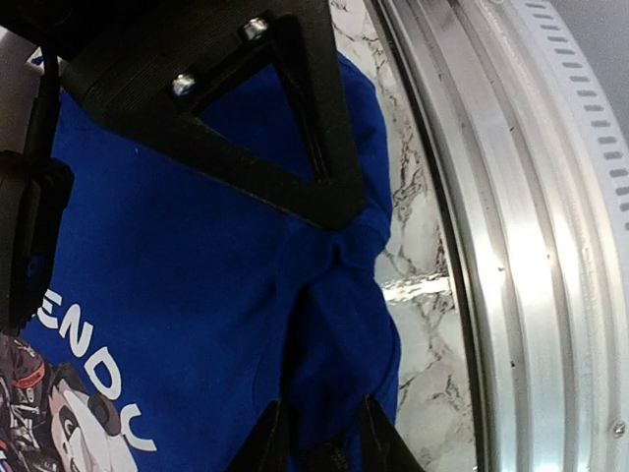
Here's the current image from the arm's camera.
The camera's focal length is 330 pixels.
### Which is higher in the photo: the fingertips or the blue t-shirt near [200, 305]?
the blue t-shirt near [200, 305]

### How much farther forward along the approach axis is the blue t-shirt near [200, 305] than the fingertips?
5.2 cm

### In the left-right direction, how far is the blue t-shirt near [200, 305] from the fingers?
left by 5.5 cm

